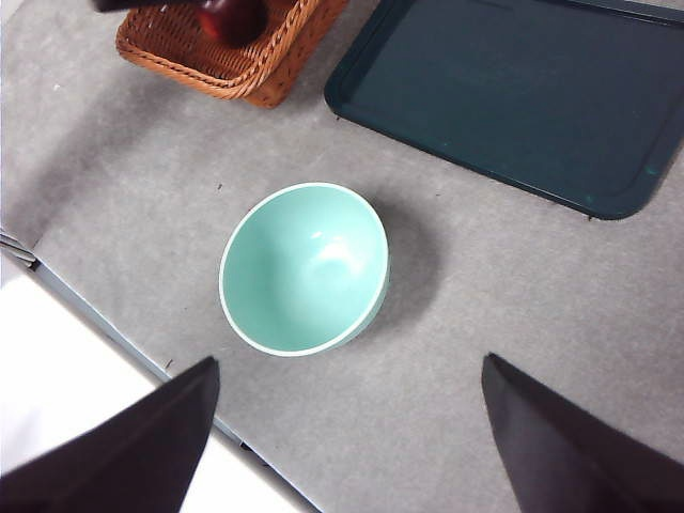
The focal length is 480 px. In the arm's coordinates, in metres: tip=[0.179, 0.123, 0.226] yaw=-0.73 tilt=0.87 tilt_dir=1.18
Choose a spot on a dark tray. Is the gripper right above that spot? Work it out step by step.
Dark tray: pixel (554, 98)
Going straight down, the gripper lands at: (470, 434)
Gap right in the picture ≈ 0.083 m
Gap up in the picture ≈ 0.227 m
Picture right, in the arm's axes = (cos(yaw), sin(yaw)) = (cos(-0.73), sin(-0.73)) = (0.745, -0.667)
Picture up, in the arm's axes = (-sin(yaw), cos(yaw)) = (0.667, 0.745)
Move = gap right × picture right + gap up × picture up = 0.083 × (0.745, -0.667) + 0.227 × (0.667, 0.745) = (0.213, 0.114) m
Goal = tip + move = (0.179, 0.123) + (0.213, 0.114) = (0.392, 0.237) m
Distance to move = √(0.213² + 0.114²) = 0.242 m
Lined up (within 0.02 m)? 0.242 ≥ 0.02, so no
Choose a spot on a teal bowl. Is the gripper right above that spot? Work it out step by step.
Teal bowl: pixel (305, 273)
Going straight down, the gripper lands at: (470, 434)
Gap right in the picture ≈ -0.110 m
Gap up in the picture ≈ 0.115 m
Picture right, in the arm's axes = (cos(yaw), sin(yaw)) = (cos(-0.73), sin(-0.73)) = (0.745, -0.667)
Picture up, in the arm's axes = (-sin(yaw), cos(yaw)) = (0.667, 0.745)
Move = gap right × picture right + gap up × picture up = -0.110 × (0.745, -0.667) + 0.115 × (0.667, 0.745) = (-0.005, 0.159) m
Goal = tip + move = (0.179, 0.123) + (-0.005, 0.159) = (0.174, 0.282) m
Distance to move = √((-0.005)² + 0.159²) = 0.159 m
Lined up (within 0.02 m)? 0.159 ≥ 0.02, so no
